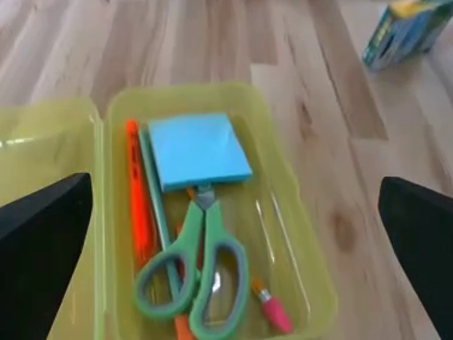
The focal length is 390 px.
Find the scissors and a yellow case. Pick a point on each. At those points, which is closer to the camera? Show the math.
Scissors: at (204, 214), depth ≈ 29.6 cm
Yellow case: at (5, 151), depth ≈ 33.8 cm
Compare the depths: 29.6 < 33.8
Closer: scissors
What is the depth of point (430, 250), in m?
0.087
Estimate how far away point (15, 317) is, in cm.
7.1
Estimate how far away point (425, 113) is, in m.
0.410
